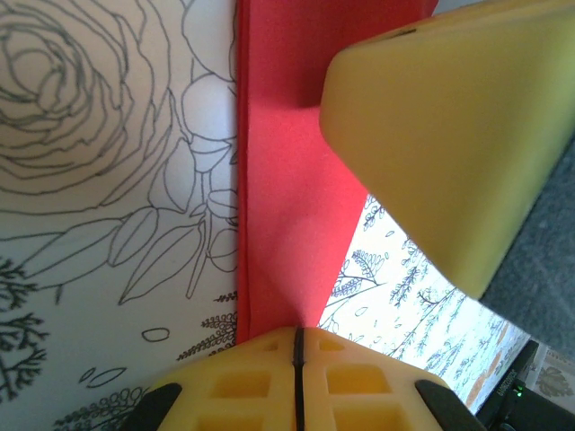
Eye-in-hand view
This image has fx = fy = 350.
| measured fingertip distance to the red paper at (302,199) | 4cm |
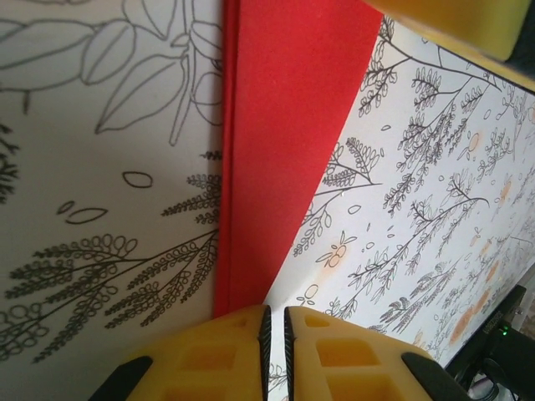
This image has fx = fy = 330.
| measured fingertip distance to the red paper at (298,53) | 7cm |
